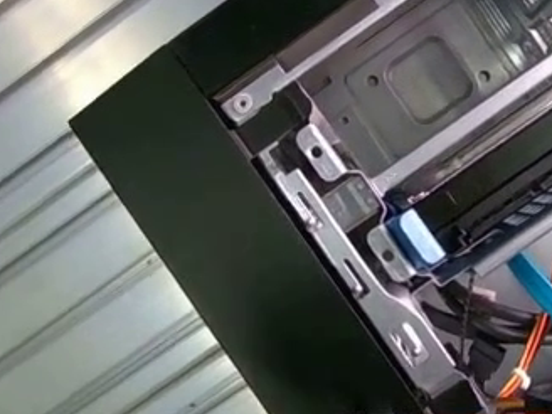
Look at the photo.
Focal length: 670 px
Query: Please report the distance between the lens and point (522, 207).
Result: 19.1 centimetres
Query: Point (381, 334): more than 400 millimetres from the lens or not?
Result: no
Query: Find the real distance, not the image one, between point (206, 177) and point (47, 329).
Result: 23.7 centimetres
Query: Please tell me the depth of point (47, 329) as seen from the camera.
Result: 38.0 centimetres
